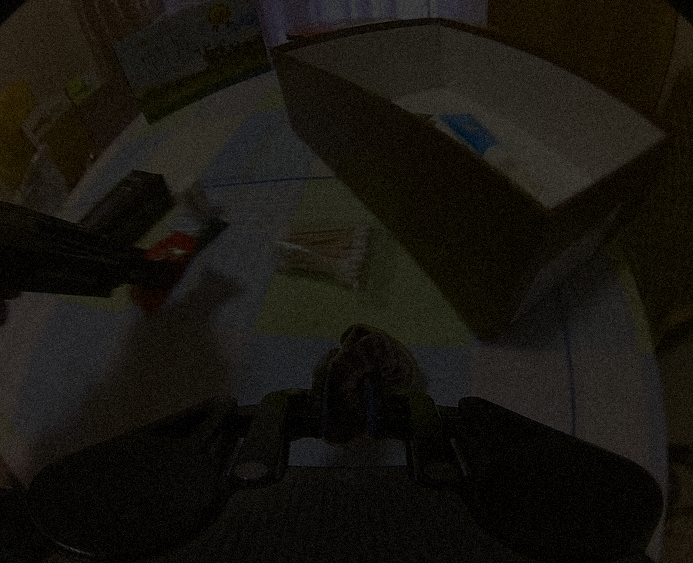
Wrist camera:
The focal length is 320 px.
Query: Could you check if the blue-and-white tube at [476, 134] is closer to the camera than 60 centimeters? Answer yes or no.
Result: Yes.
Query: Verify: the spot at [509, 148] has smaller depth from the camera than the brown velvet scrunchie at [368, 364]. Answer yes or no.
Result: No.
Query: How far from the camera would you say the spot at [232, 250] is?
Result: ~27.3 centimeters.
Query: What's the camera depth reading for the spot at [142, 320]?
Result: ~24.6 centimeters.
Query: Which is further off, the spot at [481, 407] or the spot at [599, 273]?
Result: The spot at [599, 273].
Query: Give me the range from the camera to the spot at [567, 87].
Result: ~21.9 centimeters.
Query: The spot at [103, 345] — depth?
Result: ~23.6 centimeters.
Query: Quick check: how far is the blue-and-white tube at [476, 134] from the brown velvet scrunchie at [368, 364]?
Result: ~30.2 centimeters.
